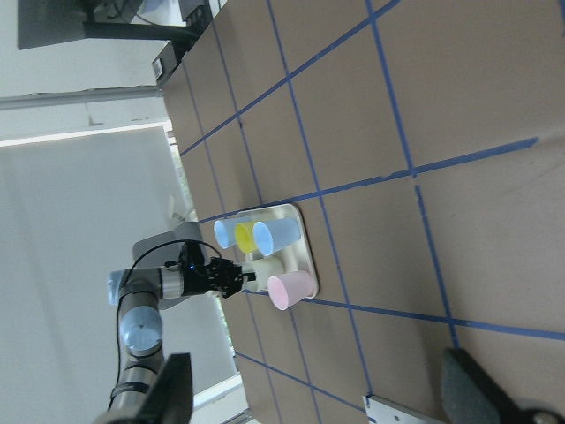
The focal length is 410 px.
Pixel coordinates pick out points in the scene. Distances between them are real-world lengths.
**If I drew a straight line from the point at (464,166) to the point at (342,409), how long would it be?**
27.6 inches

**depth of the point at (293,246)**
39.2 inches

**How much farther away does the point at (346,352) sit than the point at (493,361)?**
12.8 inches

